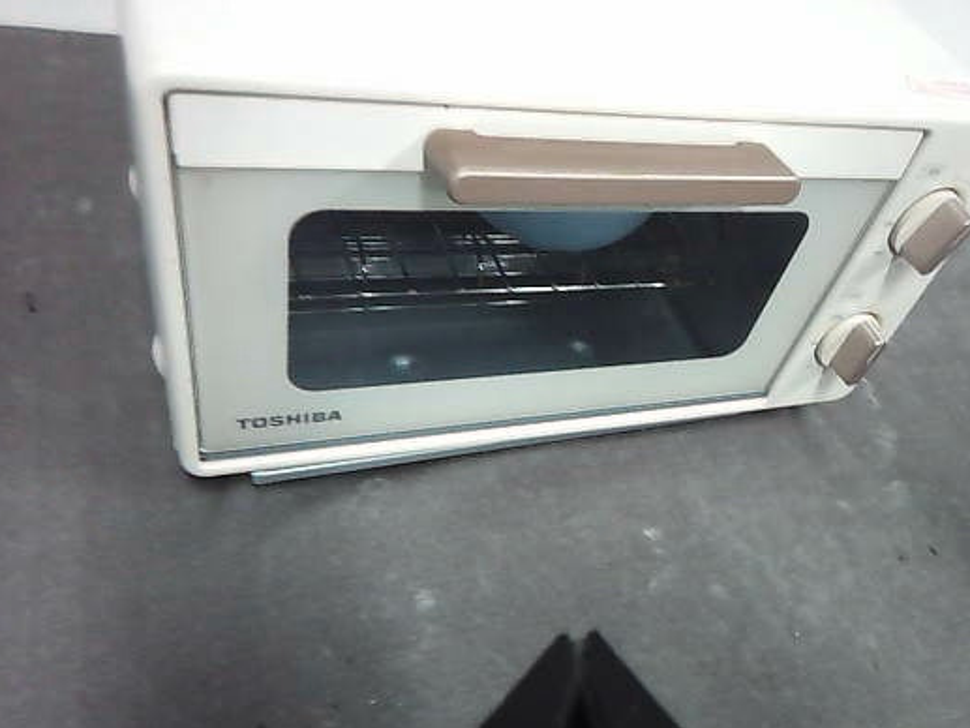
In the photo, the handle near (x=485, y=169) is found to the left of the gripper.
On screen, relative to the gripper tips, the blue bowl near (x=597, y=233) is higher.
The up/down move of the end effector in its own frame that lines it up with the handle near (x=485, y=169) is 2.4 inches up.
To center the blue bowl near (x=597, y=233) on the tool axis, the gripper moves 0.2 inches right and 1.3 inches up.
